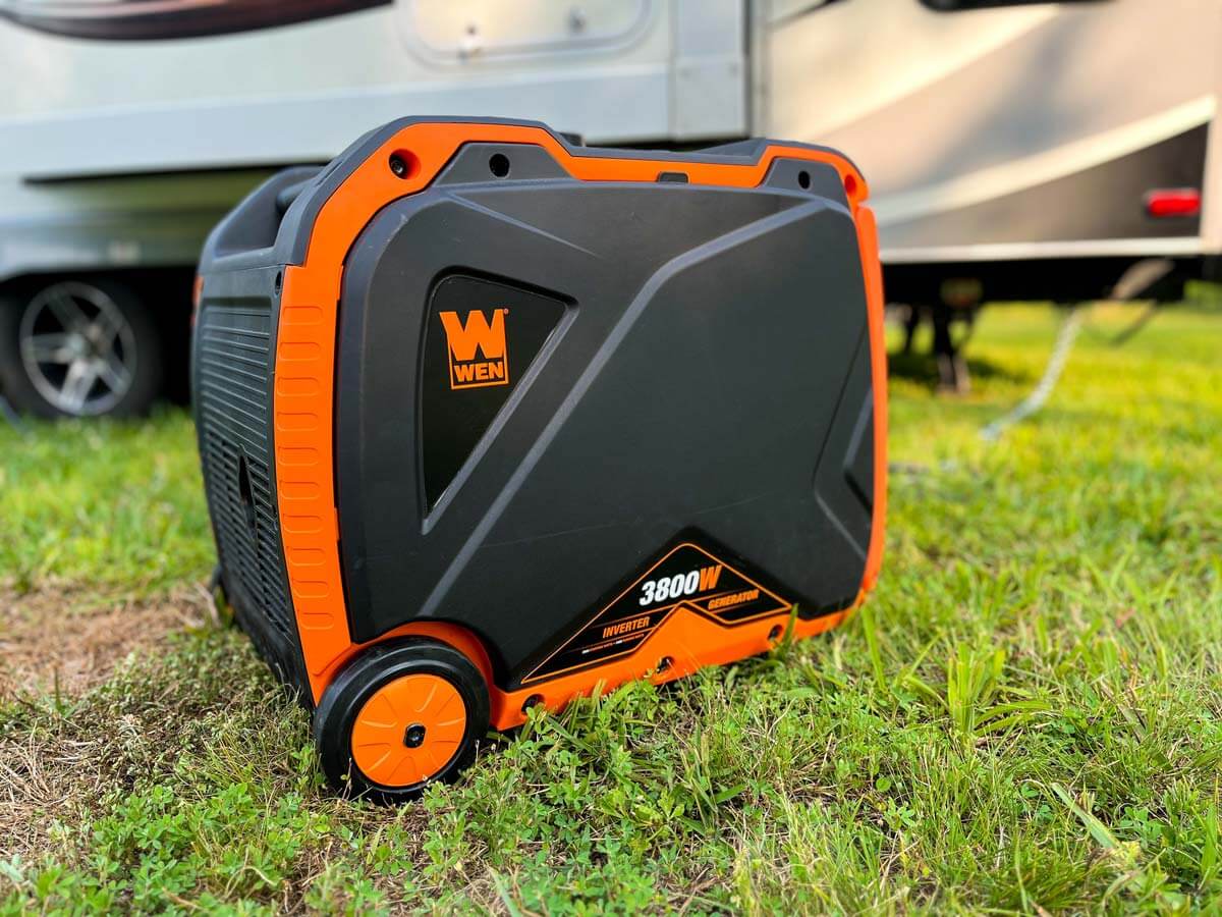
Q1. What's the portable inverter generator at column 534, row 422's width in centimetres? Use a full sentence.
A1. The real-world width of the portable inverter generator at column 534, row 422 is close to 59.1 centimetres.

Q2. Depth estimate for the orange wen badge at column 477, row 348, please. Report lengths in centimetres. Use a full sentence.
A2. The depth of the orange wen badge at column 477, row 348 is 94.1 centimetres.

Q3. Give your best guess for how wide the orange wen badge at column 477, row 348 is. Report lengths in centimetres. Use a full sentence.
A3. The orange wen badge at column 477, row 348 is roughly 6.2 centimetres across.

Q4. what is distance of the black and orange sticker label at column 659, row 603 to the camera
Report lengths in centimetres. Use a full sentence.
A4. The distance between the lens and the black and orange sticker label at column 659, row 603 is 107.4 centimetres.

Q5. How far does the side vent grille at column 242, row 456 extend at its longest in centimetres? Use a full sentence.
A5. At full length, the side vent grille at column 242, row 456 measures close to 30.7 centimetres.

